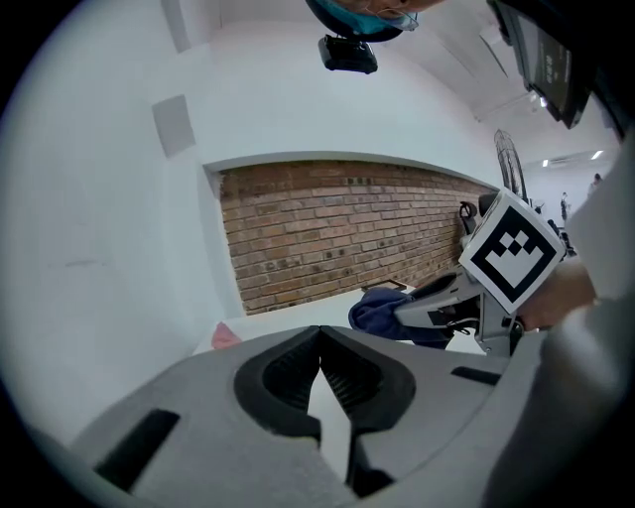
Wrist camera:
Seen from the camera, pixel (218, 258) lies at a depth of 0.580m.
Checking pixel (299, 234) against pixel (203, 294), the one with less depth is pixel (203, 294).
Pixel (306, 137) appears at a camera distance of 0.596m.
